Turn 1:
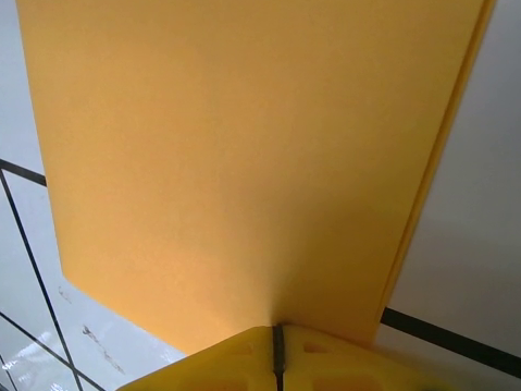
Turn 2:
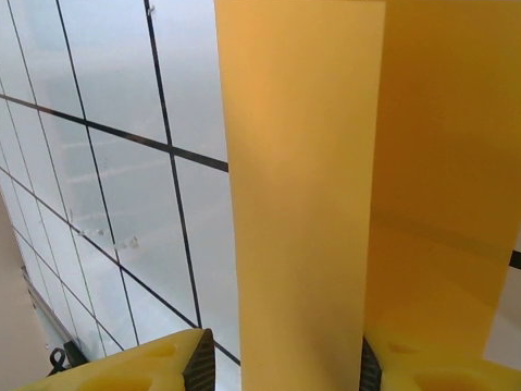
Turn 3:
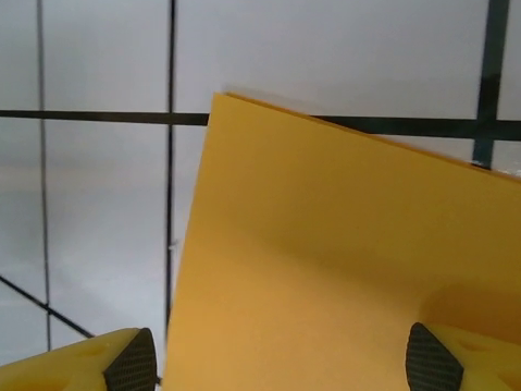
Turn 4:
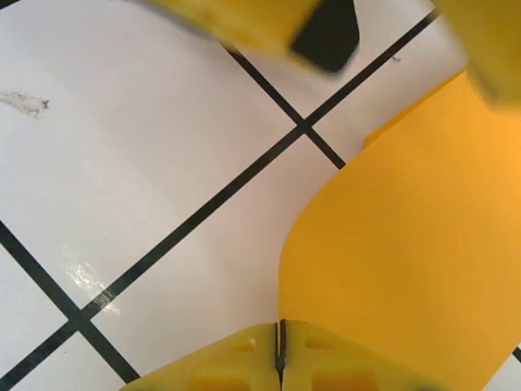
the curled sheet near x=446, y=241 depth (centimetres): 15.1
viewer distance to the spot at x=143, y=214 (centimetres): 13.9
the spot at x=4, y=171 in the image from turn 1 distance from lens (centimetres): 14.5
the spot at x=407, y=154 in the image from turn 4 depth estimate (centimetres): 15.9
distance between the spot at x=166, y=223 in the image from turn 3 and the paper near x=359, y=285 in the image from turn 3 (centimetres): 7.7
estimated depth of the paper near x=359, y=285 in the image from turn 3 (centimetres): 10.5
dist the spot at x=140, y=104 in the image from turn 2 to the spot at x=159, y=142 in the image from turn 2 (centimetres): 2.0
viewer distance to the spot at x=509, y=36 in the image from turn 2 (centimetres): 7.4
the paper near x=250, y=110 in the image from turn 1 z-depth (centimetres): 7.2
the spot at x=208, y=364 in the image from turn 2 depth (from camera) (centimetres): 9.1
